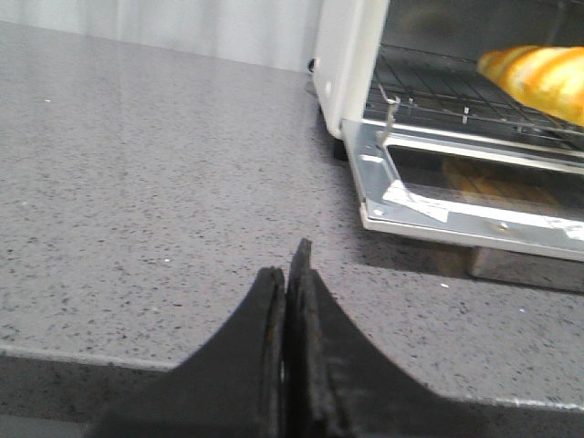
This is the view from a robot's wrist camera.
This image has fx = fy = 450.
<question>Does pixel (x=377, y=334) fall at a range of less than 34 cm from the camera? Return a boolean.</question>
<answer>True</answer>
<question>Given pixel (x=224, y=220) and pixel (x=52, y=142), return the one closer to the camera.</question>
<answer>Pixel (x=224, y=220), it seems.</answer>
<question>What's the camera's distance to pixel (x=282, y=287)?</question>
<answer>Somewhere near 11.5 cm.</answer>
<question>Pixel (x=578, y=395) — depth?</question>
<answer>Close to 20.3 cm.</answer>
<question>How far away does pixel (x=259, y=319) sit from the point where this was shot?</question>
<answer>Approximately 8.9 cm.</answer>
<question>Please compute the straight-line distance between pixel (x=65, y=251) and pixel (x=578, y=395).</question>
<answer>About 25.8 cm.</answer>
